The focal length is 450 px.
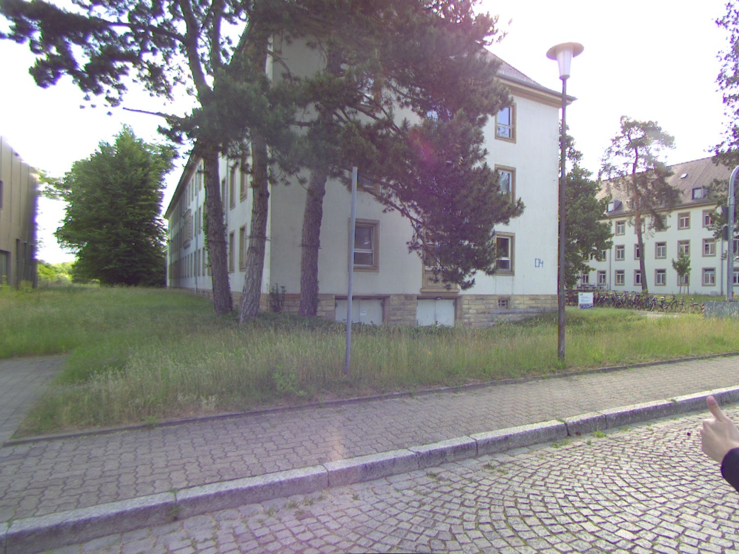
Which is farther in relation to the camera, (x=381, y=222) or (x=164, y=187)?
(x=164, y=187)

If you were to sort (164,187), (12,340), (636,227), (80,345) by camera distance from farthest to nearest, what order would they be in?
(164,187) > (636,227) > (12,340) > (80,345)

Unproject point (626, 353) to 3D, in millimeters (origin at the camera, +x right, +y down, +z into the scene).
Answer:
(4943, 1416, 8476)

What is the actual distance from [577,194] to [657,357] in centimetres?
3338

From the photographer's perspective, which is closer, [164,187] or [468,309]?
[468,309]

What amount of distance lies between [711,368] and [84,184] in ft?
168

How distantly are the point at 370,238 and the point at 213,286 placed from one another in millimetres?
8121

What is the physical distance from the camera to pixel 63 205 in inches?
1831

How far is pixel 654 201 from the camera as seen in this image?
50.5 metres

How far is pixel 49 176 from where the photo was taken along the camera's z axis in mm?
73927

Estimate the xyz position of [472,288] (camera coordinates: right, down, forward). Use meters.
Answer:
(5.33, 0.59, 23.24)

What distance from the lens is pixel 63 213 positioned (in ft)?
157

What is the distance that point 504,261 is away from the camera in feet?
81.8

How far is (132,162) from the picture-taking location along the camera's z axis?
150 feet

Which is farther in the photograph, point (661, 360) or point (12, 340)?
point (12, 340)

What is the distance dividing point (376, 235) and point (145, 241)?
35104 mm

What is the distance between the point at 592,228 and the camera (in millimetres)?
36962

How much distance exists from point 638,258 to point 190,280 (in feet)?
157

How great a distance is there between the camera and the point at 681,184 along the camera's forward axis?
195 feet

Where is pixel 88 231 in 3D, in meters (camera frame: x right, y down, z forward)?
(-25.50, -4.02, 42.98)

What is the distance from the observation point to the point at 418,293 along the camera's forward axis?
22.1 metres

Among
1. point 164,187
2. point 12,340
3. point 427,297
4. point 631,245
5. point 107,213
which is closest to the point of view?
point 12,340

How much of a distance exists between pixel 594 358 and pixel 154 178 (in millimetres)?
51435
